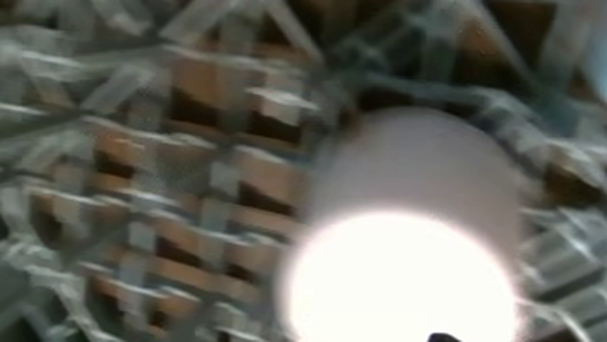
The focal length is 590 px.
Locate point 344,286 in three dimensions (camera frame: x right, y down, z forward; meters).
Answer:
(0.010, 0.030, 0.158)

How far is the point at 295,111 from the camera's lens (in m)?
0.247

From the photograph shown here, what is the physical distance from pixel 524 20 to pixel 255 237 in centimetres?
13.5

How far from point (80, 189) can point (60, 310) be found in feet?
0.245

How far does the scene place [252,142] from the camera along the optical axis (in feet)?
0.843

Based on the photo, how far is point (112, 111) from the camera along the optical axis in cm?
26.4

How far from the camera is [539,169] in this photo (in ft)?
0.754

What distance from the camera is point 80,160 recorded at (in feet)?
0.901

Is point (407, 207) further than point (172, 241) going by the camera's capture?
No

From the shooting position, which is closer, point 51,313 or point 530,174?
point 530,174

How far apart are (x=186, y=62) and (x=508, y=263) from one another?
0.159 metres

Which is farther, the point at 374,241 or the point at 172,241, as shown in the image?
the point at 172,241

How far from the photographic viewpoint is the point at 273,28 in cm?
23.9

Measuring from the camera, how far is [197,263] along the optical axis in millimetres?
280

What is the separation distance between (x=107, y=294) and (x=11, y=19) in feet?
0.483

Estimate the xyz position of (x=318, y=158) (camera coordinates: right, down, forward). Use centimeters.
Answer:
(0.5, -0.5, 24.2)

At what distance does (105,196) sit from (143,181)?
2.2cm

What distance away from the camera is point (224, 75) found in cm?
25.2

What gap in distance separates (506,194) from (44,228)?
0.737 feet

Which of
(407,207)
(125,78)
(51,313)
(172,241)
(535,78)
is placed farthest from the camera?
(51,313)

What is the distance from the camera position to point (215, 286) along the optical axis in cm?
27.9

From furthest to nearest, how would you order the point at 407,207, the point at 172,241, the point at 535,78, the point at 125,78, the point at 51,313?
the point at 51,313 > the point at 172,241 > the point at 125,78 > the point at 535,78 > the point at 407,207

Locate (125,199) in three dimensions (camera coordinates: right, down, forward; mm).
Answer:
(-87, 14, 278)
